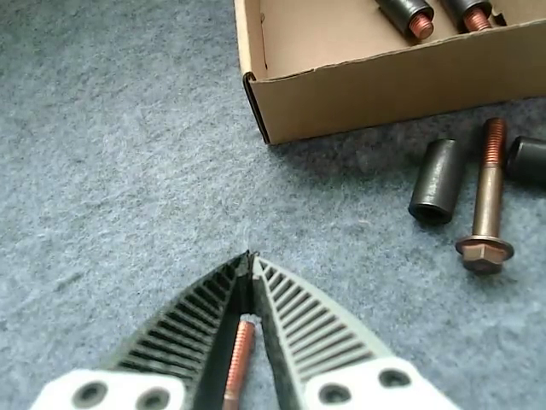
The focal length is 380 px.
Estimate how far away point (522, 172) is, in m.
0.164
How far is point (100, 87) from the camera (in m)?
0.251
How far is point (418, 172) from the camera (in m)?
0.183
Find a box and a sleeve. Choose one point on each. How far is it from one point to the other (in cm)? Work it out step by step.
Box: at (375, 77), depth ≈ 16.4 cm
Sleeve: at (437, 181), depth ≈ 16.3 cm
Offset across the image ≈ 5.1 cm
Depth offset = 16.4 − 16.3 = 0.1 cm
Total distance = √(offset across the image² + depth offset²) = √(5.1² + 0.1²) = 5.1 cm
